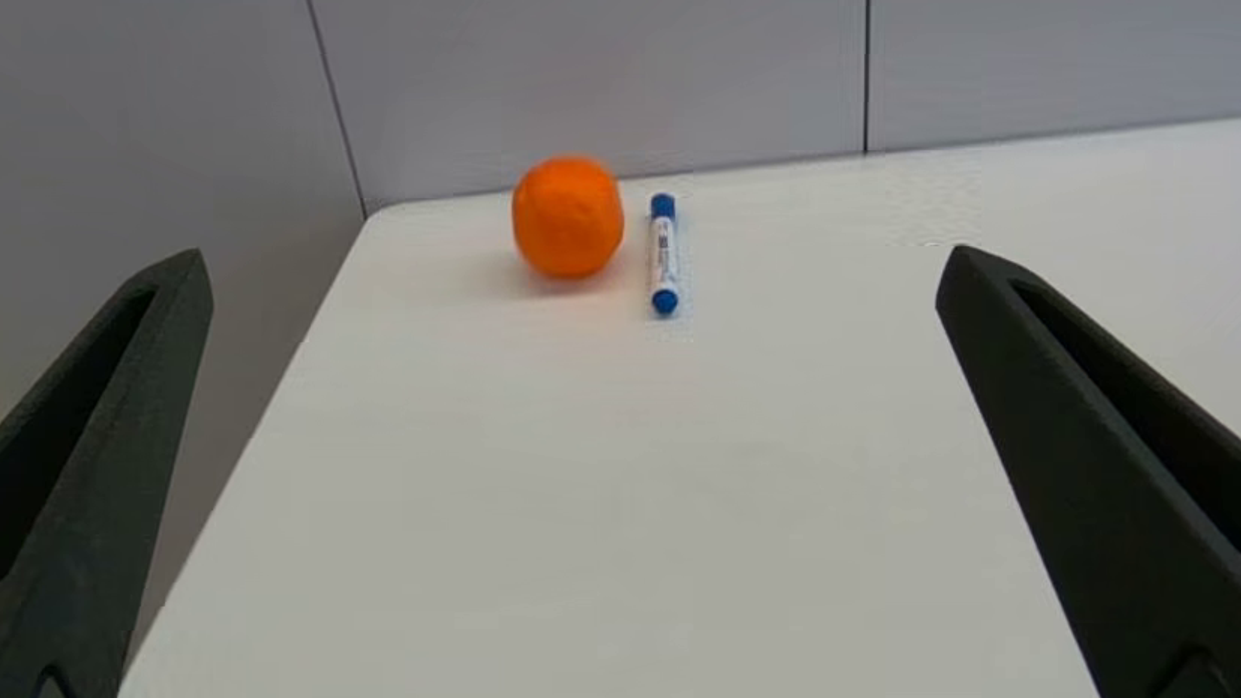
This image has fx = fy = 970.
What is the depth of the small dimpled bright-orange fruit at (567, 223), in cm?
62.0
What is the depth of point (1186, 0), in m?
0.660
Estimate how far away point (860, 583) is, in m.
0.393
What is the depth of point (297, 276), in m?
0.857
